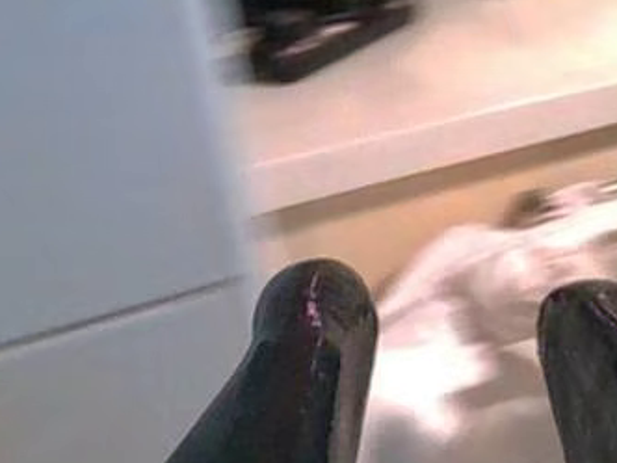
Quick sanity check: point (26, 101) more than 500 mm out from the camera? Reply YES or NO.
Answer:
NO
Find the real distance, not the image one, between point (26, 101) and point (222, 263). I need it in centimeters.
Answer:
about 7.9 cm
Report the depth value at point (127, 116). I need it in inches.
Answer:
about 8.8 in
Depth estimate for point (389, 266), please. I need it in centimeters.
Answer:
about 56.0 cm
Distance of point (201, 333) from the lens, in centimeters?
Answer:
about 26.7 cm
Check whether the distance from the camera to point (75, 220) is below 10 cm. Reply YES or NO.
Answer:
NO
